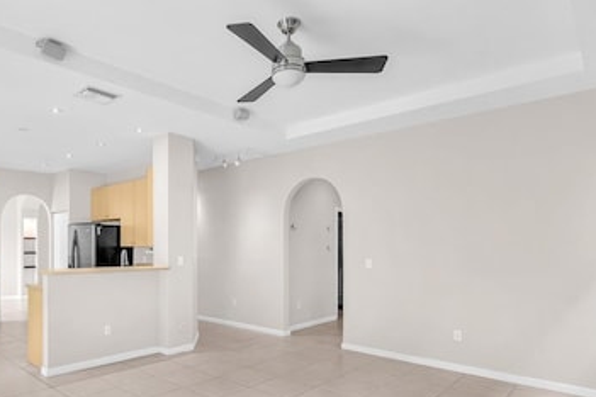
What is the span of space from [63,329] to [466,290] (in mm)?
4284

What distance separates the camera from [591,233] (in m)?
4.29

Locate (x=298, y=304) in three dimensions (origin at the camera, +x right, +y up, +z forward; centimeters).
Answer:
(-5, -170, 672)

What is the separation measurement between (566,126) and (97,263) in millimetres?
5427

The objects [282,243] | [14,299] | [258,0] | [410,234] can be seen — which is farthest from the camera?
[14,299]

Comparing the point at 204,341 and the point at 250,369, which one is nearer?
the point at 250,369

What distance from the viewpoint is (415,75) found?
425 centimetres

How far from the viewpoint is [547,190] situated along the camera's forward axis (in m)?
4.52

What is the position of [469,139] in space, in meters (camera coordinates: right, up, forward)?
(1.70, 0.56, 4.96)

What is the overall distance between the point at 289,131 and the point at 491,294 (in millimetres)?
2942

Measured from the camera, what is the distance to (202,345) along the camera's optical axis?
5479 millimetres

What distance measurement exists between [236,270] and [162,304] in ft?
6.36

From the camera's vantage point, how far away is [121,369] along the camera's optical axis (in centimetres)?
423

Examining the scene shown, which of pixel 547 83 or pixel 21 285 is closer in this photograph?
pixel 547 83

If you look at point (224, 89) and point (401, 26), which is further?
point (224, 89)

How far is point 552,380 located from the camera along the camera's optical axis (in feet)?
14.1

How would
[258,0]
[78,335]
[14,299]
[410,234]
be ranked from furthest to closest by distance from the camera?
[14,299]
[410,234]
[78,335]
[258,0]

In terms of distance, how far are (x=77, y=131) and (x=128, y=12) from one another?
2.63 m

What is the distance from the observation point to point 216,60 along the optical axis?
11.8 feet

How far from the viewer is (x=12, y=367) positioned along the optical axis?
13.2 feet

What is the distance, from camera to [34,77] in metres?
3.31

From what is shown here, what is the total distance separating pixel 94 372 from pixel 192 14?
3559 mm

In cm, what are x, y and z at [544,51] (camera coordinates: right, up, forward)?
(185, 110, 393)
